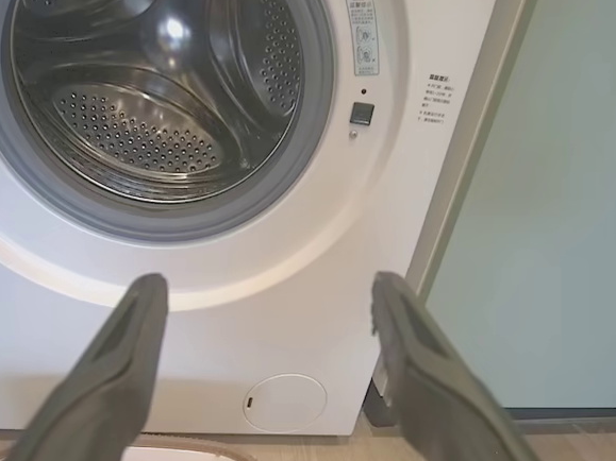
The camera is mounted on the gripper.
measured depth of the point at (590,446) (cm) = 87.8
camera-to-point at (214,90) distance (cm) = 50.4
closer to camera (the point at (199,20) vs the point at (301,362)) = point at (199,20)
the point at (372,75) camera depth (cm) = 51.6
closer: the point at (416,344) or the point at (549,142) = point at (416,344)
